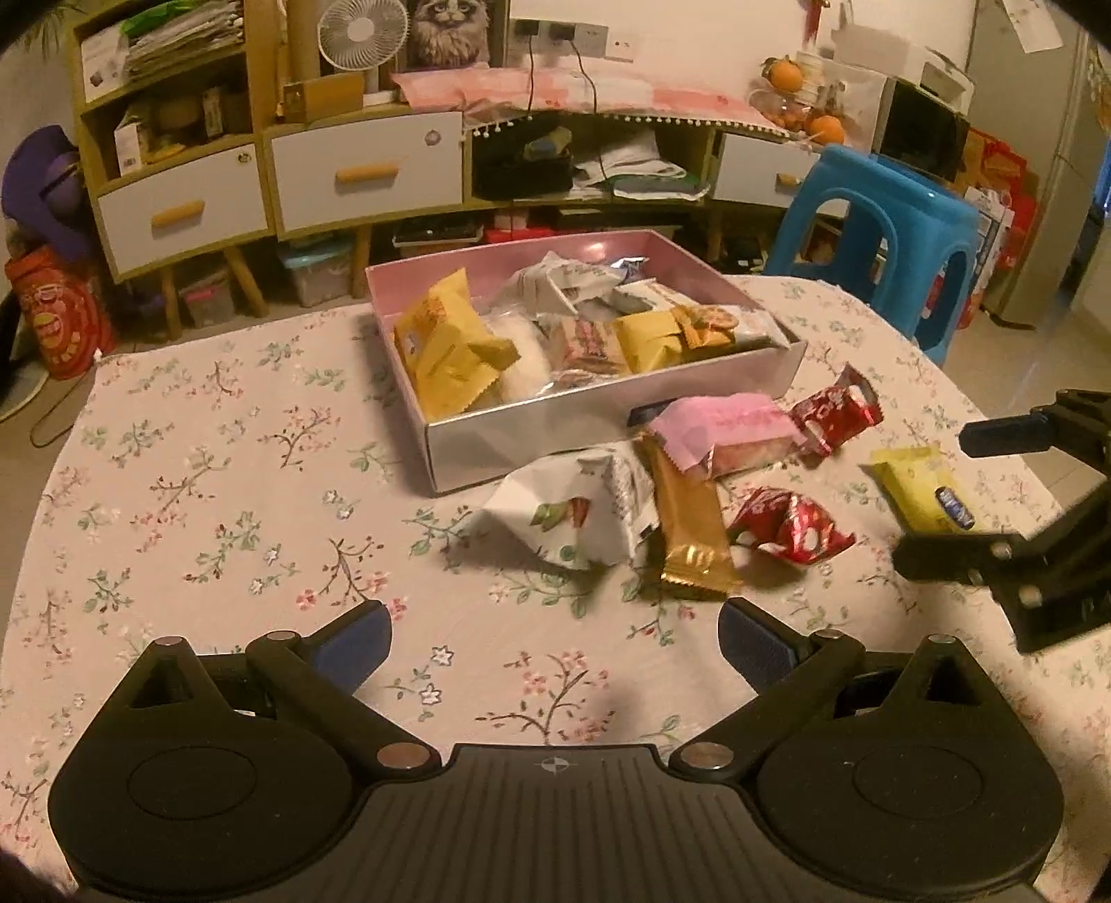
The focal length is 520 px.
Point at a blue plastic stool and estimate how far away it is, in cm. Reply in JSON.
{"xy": [928, 227], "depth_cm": 58.5}
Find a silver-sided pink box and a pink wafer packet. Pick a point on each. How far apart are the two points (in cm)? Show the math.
Silver-sided pink box: at (476, 446), depth ≈ 25.0 cm
Pink wafer packet: at (712, 437), depth ≈ 25.2 cm
Offset in the image plane ≈ 11.7 cm
Depth offset = 25.2 − 25.0 = 0.2 cm
Total distance = √(offset in the image plane² + depth offset²) = √(11.7² + 0.2²) = 11.7 cm
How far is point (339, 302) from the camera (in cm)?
101.0
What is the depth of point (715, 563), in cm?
22.1
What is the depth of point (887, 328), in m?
0.45
